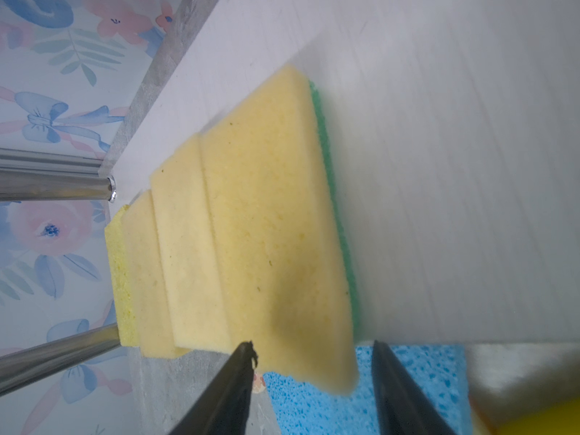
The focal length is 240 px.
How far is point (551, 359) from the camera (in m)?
0.114
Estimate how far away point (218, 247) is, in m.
0.128
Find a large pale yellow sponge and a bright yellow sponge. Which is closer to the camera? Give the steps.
Large pale yellow sponge: at (269, 194), depth ≈ 10.2 cm
Bright yellow sponge: at (111, 240), depth ≈ 25.5 cm
Compare the depths: 10.2 < 25.5
Answer: large pale yellow sponge
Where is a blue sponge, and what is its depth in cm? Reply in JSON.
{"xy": [310, 411], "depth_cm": 18.9}
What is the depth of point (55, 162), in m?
0.536
